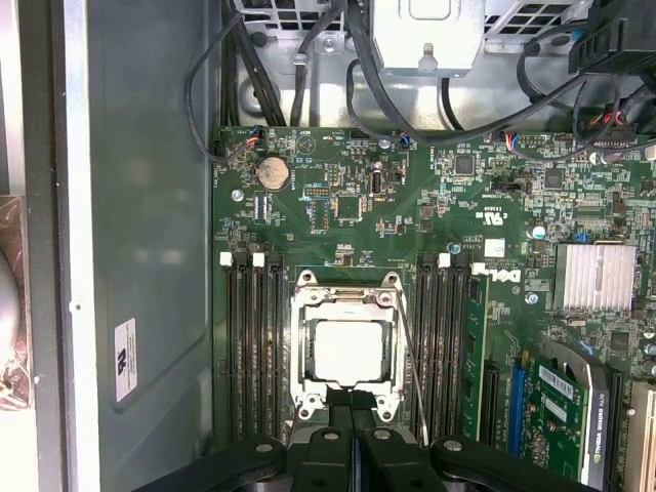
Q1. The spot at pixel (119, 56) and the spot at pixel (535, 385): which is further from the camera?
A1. the spot at pixel (535, 385)

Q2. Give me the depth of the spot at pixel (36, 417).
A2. 122 mm

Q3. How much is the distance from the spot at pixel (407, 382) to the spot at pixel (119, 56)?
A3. 243 mm

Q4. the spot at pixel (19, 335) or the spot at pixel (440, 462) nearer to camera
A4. the spot at pixel (440, 462)

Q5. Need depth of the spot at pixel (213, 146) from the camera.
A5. 257 mm

